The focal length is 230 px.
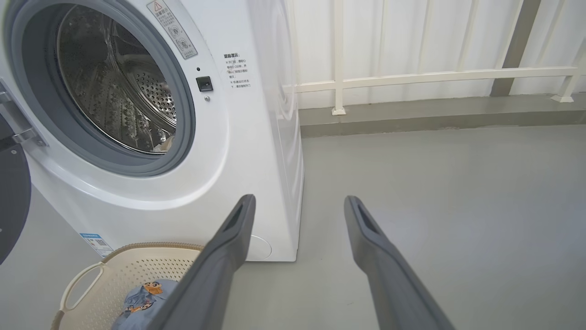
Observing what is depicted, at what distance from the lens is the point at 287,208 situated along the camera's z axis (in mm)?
460

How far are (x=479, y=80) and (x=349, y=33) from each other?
2.367 ft

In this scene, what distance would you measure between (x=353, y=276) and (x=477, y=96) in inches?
48.08

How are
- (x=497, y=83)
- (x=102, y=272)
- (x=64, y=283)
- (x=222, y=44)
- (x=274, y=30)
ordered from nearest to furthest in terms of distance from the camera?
(x=222, y=44)
(x=274, y=30)
(x=102, y=272)
(x=64, y=283)
(x=497, y=83)

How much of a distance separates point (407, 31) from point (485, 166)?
0.654 m

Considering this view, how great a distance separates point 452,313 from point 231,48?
0.609 metres

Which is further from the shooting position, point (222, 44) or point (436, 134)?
point (436, 134)

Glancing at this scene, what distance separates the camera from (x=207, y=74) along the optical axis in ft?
1.104

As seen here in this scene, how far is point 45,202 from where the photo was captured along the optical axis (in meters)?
0.950

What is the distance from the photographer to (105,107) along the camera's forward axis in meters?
0.572

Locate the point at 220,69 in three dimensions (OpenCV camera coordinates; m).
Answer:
(-0.100, -0.131, 0.314)

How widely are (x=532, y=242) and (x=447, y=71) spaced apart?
2.797ft

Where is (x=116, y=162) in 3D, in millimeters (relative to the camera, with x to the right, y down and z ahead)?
(-361, -2, 458)

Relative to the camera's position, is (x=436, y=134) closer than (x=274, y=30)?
No

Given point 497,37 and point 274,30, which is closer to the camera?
point 274,30

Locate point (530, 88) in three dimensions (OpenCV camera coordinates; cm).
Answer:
(123.9, -39.1, 110.3)

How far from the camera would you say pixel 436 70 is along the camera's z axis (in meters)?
1.062

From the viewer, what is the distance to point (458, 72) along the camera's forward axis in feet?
3.401

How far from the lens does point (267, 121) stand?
1.151ft

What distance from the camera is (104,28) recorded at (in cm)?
55.4

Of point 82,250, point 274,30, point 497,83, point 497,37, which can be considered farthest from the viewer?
point 497,83

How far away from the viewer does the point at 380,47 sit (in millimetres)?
1011

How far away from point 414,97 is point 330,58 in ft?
1.650
